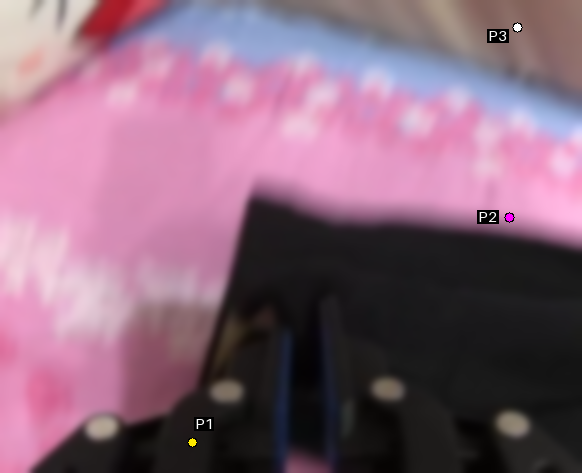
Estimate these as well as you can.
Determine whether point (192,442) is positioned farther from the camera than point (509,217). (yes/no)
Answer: no
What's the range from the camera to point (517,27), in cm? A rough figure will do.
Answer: approximately 39 cm
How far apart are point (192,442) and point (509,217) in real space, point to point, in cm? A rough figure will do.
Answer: approximately 35 cm
